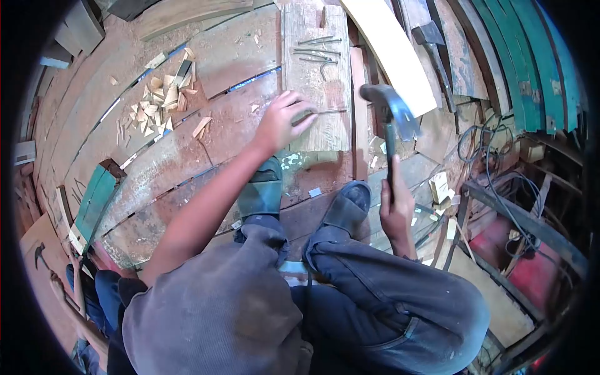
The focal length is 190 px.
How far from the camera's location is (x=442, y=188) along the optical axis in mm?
553

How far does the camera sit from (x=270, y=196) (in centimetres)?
43.2

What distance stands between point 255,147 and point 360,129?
9.85 inches

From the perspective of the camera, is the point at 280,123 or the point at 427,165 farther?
the point at 427,165

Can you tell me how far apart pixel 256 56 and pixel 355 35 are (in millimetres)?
252

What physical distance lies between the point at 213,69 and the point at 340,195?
450 millimetres

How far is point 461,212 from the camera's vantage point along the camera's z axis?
1.975 feet

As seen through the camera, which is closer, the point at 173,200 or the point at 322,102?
the point at 322,102

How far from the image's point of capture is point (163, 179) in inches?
16.56

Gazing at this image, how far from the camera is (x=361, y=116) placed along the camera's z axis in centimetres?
41.5

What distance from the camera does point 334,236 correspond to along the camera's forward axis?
1.407 ft

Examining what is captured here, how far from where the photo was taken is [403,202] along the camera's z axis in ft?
0.934

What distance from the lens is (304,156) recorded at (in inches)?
18.20

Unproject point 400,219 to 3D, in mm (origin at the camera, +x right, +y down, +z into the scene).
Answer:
(161, 61, 296)

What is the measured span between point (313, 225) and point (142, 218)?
56.2 centimetres

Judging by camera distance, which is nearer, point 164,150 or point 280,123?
point 280,123

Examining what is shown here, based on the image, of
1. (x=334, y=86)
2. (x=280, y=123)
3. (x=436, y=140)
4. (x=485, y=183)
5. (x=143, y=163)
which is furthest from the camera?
(x=485, y=183)

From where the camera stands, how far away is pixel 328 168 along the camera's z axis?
485 mm

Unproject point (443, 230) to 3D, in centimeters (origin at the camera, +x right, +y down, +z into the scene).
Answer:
(60.1, 20.2, 66.4)

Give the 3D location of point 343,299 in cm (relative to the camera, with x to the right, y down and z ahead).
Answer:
(6.2, 19.4, 27.5)

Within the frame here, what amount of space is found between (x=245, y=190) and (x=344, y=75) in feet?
1.112

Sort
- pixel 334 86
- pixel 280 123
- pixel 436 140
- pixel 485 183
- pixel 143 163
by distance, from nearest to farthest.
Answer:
pixel 280 123, pixel 334 86, pixel 143 163, pixel 436 140, pixel 485 183

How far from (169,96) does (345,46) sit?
1.402 ft
